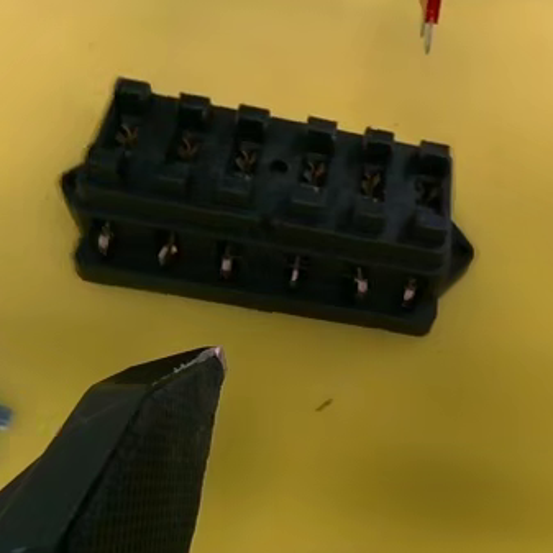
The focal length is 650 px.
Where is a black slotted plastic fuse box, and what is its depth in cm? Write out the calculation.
Pixel: (251, 207)
Endpoints: (251, 305), (284, 121)
Size in pixels = √((284 - 251)² + (305 - 121)²) = 187 px
True size ≈ 4.8 cm
Distance = focal length × true size / size in pixels = 650 × 4.8 / 187 = 16.7 cm
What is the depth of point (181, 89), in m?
0.21
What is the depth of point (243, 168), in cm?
16.3
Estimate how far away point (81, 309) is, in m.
0.17
